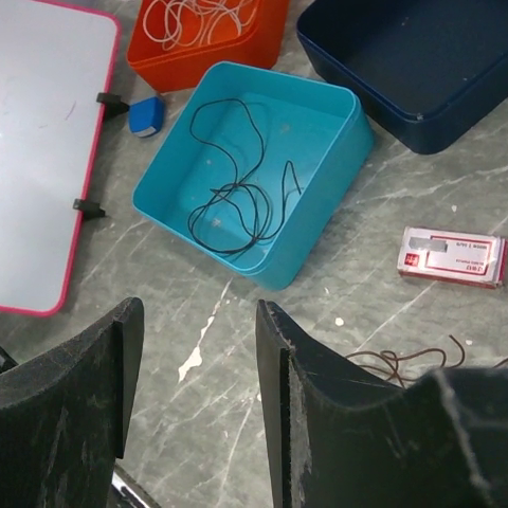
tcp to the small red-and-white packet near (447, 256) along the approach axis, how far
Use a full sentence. In the pointing direction, the distance still to close between the jaws and the small red-and-white packet near (447, 256) is 14.0 cm.
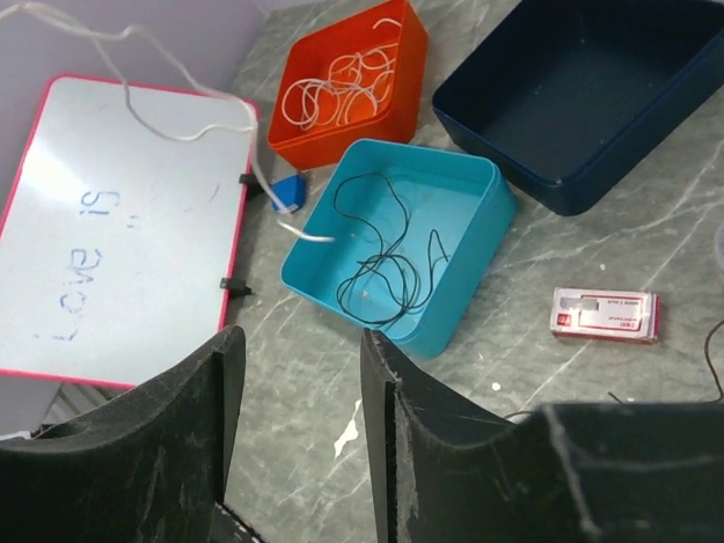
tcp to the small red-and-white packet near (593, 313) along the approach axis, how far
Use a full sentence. In the pointing direction, the distance still to close between the jaws and the small red-and-white packet near (593, 313) is 14.5 cm.
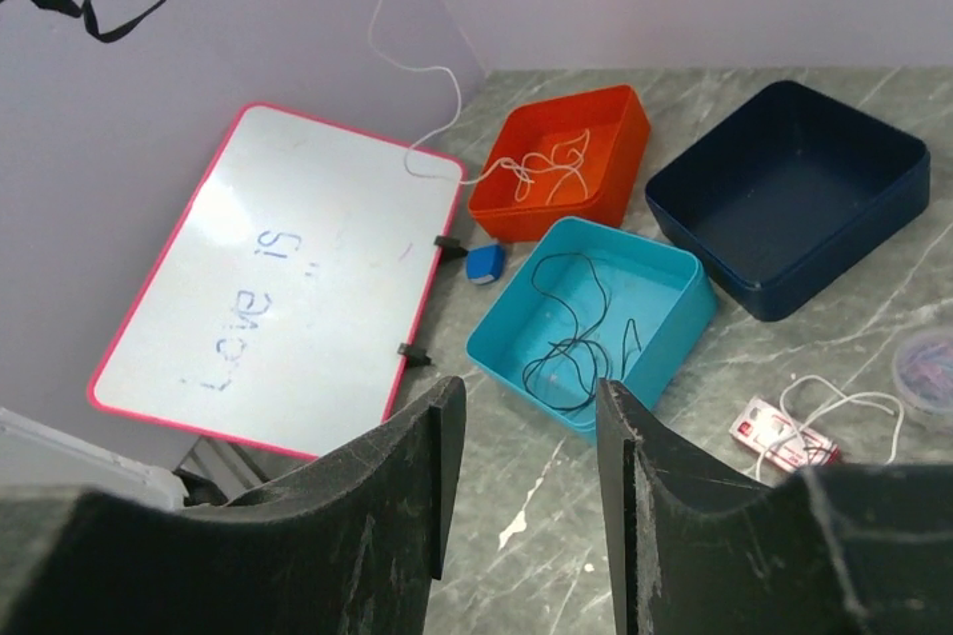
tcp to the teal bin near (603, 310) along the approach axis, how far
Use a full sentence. In the pointing direction, the distance still to close between the jaws and the teal bin near (603, 310) is 30.6 cm.
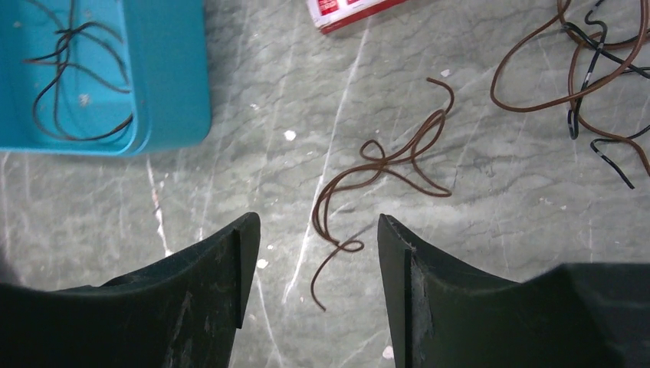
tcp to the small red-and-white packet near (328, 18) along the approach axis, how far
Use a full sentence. In the pointing direction, the distance still to close between the jaws and the small red-and-white packet near (328, 18) is 9.7 cm.
